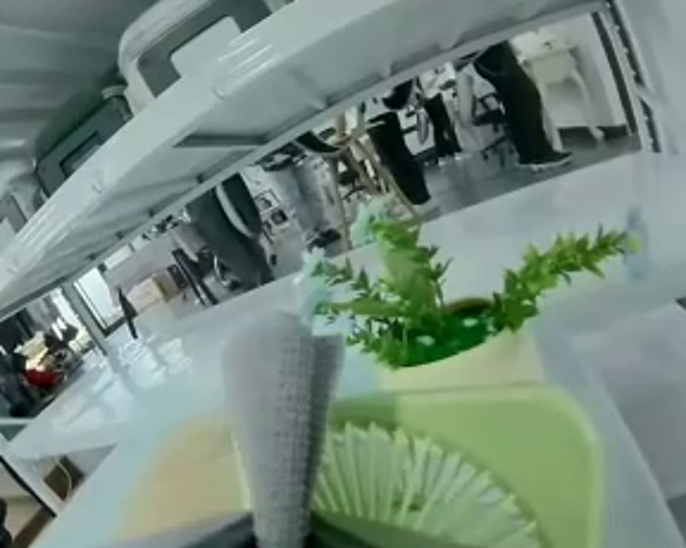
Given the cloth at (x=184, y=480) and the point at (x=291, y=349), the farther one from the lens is the cloth at (x=184, y=480).
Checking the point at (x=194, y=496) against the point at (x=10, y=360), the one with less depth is the point at (x=194, y=496).
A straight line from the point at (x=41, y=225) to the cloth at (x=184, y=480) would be 44.5 cm long.
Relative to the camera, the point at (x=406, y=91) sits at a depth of 97.0 cm.
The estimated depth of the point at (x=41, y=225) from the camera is 42.9 cm.
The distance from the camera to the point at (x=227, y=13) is 50.6 cm.
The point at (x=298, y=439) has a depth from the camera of 8.6 cm.
